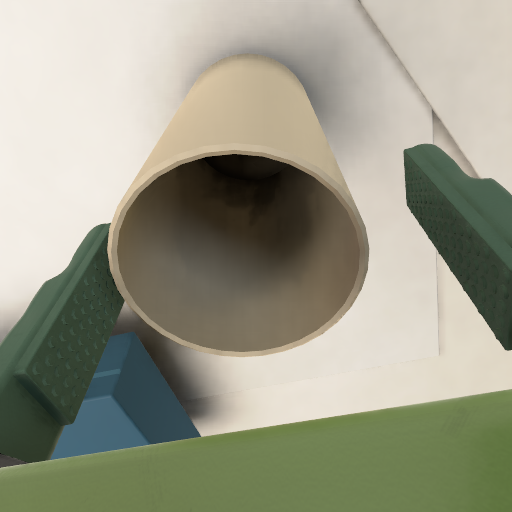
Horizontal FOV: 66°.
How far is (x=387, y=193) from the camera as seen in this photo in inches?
9.85

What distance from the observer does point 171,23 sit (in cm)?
19.7

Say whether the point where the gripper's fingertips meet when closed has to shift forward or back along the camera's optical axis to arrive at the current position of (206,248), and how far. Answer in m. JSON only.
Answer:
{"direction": "forward", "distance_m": 0.026}

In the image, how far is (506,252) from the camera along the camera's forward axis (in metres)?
0.08

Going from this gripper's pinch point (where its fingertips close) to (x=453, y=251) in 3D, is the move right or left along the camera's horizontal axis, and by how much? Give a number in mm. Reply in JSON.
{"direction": "right", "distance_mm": 51}

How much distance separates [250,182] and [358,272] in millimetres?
141

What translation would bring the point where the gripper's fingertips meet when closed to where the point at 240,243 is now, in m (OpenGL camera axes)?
(-0.008, -0.010, -0.037)

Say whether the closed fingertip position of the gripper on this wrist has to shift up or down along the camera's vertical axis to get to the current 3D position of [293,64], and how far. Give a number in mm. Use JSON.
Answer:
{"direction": "up", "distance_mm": 85}

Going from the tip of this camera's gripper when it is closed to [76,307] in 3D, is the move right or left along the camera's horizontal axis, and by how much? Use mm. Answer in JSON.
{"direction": "left", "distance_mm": 53}

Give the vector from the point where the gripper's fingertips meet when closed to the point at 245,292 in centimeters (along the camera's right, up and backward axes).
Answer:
(-0.5, -3.0, -0.9)

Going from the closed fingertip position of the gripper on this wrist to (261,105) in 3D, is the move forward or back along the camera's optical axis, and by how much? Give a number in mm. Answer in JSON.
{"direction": "back", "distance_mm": 26}

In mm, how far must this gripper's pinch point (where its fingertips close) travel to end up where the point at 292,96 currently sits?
46

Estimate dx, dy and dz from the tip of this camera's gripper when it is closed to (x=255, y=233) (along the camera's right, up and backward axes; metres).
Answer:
(-0.001, -0.005, -0.044)

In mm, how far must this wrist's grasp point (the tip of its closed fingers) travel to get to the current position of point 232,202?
72

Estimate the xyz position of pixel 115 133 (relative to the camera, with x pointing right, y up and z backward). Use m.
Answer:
(-0.081, 0.071, -0.229)

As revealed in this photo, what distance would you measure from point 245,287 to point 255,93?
71mm

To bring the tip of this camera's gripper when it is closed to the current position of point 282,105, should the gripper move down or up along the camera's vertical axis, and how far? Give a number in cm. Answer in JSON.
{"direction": "up", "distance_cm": 3.3}

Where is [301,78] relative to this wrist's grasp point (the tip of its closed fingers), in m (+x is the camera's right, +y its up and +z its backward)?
(0.023, 0.080, -0.066)

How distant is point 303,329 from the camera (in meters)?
0.13

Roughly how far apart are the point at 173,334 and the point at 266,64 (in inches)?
5.24
